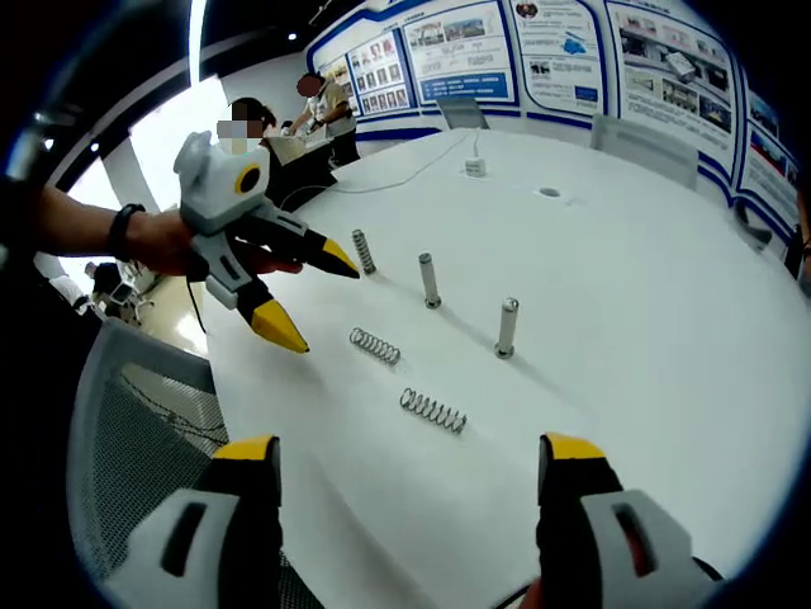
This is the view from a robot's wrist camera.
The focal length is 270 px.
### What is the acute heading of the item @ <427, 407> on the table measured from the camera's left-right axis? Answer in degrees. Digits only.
33

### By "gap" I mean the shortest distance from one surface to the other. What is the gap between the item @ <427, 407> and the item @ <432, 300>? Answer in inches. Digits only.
3.7

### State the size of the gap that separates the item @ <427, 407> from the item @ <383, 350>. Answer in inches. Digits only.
1.2

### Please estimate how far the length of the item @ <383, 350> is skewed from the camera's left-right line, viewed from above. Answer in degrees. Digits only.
38

